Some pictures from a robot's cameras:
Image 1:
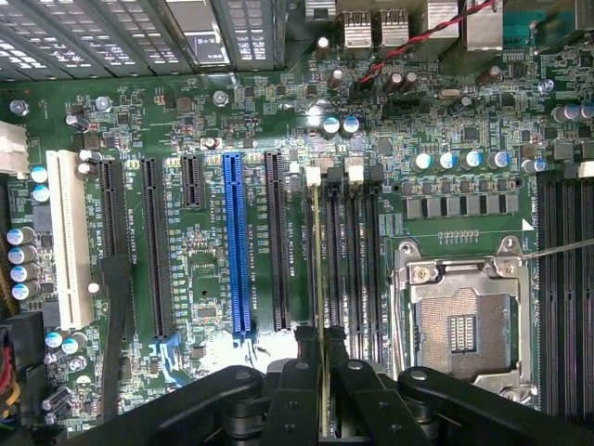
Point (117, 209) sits 18.4 cm from the camera.
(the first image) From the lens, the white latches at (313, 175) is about 17.2 cm away.
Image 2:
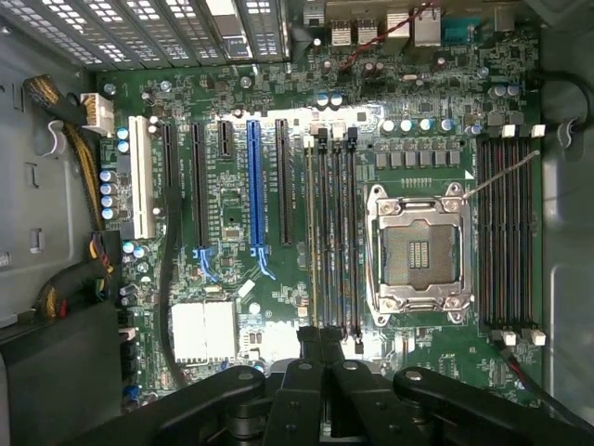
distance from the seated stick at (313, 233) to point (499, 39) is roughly 18.7 cm
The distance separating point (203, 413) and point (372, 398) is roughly 4.1 cm.
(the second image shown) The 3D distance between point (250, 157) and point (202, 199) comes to 4.7 cm.
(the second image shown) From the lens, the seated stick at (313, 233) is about 26.7 cm away.
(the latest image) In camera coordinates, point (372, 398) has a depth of 8.7 cm.
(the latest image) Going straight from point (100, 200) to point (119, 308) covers 8.2 cm.
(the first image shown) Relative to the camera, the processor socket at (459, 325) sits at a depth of 19.4 cm.
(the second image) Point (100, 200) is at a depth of 26.8 cm.
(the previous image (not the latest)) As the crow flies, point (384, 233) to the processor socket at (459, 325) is 6.4 cm.
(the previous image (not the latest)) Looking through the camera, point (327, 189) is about 18.2 cm away.
